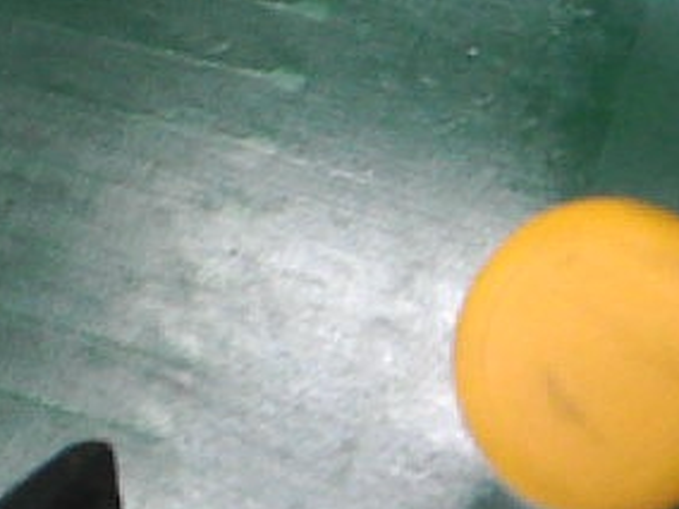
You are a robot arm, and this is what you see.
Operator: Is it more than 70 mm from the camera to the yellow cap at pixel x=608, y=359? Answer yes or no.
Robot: Yes
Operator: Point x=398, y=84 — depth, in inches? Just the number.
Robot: 9.2
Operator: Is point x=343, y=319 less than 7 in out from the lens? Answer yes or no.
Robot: No
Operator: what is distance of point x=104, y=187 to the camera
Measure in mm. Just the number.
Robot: 249
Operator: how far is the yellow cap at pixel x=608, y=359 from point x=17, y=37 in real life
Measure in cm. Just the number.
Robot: 16.4
